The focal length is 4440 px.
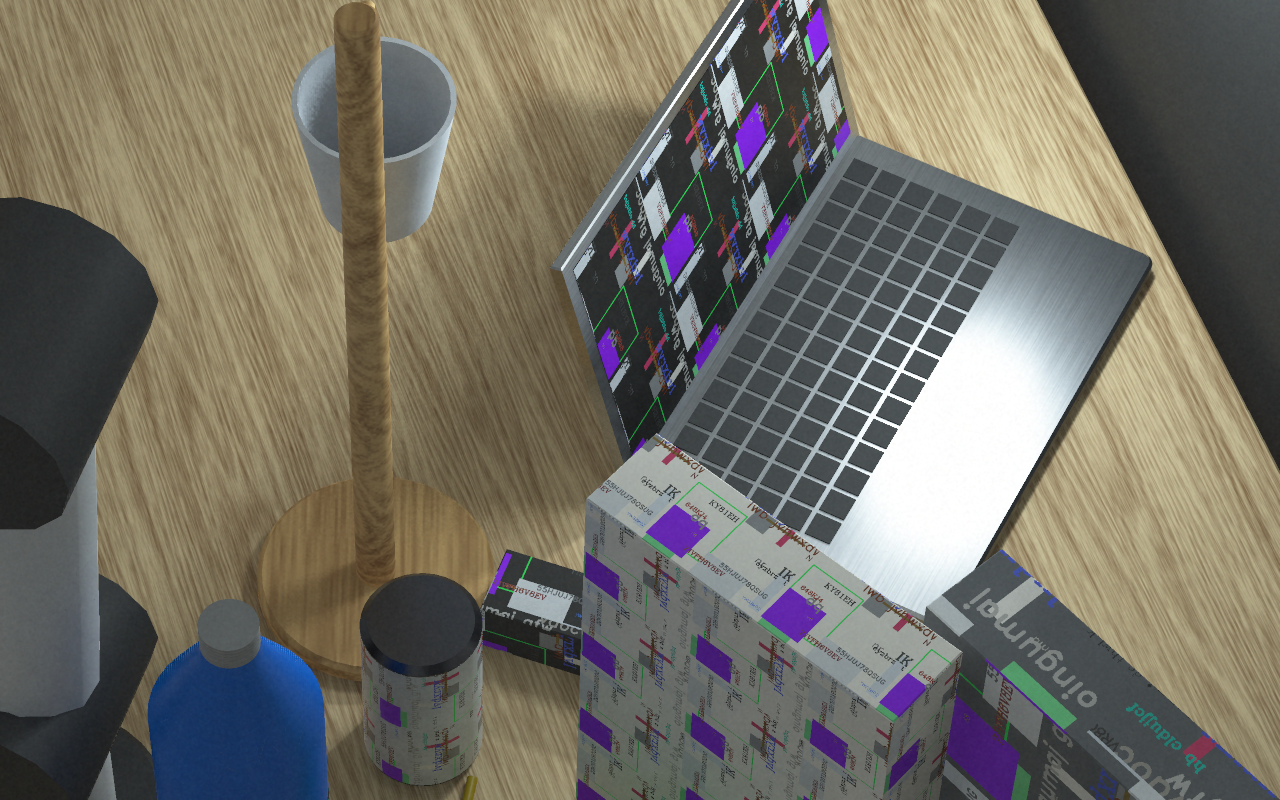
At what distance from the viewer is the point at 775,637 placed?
7.107 ft

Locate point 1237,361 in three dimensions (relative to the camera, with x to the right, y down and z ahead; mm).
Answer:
(364, -23, 2704)

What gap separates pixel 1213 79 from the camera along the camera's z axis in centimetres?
262.2

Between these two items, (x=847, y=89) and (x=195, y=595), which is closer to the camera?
(x=195, y=595)

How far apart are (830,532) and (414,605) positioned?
0.29 m

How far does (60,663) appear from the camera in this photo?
222.0cm

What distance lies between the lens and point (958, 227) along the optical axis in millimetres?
2689

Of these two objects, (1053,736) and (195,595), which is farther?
(195,595)

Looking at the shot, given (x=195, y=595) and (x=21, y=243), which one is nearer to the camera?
(x=21, y=243)

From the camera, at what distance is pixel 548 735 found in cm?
248.5

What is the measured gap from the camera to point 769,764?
225.8 cm

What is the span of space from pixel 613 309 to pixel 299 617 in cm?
24.9

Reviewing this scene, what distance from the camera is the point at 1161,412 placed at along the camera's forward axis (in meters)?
2.63

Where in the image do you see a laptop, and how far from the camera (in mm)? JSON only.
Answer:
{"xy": [833, 311], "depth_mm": 2649}

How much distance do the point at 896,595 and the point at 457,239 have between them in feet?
1.20

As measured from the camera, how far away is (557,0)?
2801mm

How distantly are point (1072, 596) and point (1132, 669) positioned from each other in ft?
1.21

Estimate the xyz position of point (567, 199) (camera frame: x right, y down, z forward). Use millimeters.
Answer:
(-44, -122, 2708)
